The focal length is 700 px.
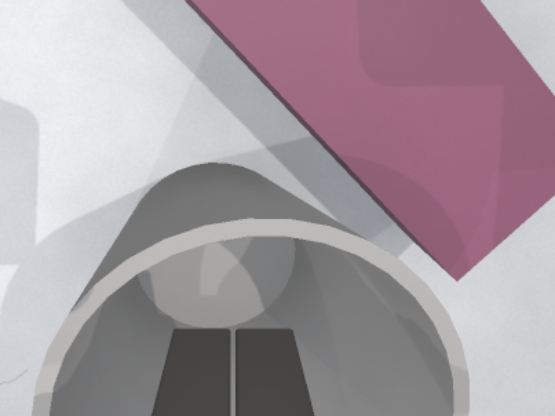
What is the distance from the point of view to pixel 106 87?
0.200 m

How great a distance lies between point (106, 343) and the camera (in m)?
0.166

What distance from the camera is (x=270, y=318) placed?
8.53 inches

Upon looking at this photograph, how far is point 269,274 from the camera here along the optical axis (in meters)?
0.219

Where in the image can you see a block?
(375, 55)

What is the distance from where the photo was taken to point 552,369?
251 mm

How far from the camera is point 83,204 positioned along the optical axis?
20.8 centimetres

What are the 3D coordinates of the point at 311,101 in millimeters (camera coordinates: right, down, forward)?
(8, -25, 172)

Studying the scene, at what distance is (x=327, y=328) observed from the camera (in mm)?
189

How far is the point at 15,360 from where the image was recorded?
21.8 cm

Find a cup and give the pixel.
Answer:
(325, 294)
